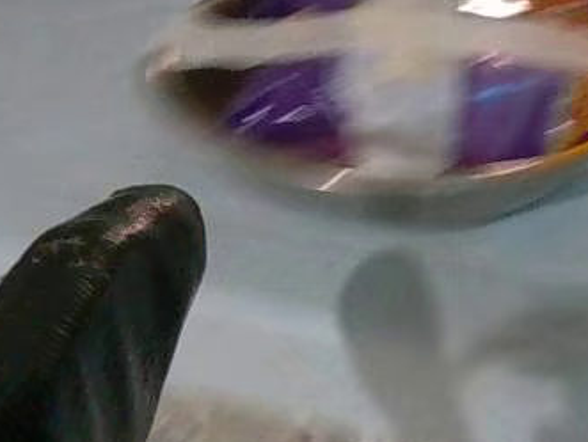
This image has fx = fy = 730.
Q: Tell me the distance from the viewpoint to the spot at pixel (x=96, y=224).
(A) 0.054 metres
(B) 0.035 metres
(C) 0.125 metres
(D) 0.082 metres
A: (D) 0.082 metres
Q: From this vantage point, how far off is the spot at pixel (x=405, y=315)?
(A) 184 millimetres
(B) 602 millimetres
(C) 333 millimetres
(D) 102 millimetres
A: (A) 184 millimetres
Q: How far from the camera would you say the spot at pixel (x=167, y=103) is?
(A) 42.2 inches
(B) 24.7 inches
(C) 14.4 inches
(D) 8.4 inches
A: (D) 8.4 inches
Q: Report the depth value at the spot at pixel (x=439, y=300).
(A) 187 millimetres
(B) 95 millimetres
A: (A) 187 millimetres
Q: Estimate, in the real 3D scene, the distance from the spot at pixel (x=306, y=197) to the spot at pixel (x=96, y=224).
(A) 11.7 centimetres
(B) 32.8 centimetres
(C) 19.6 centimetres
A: (A) 11.7 centimetres
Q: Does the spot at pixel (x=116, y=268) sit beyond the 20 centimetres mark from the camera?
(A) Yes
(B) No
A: (B) No
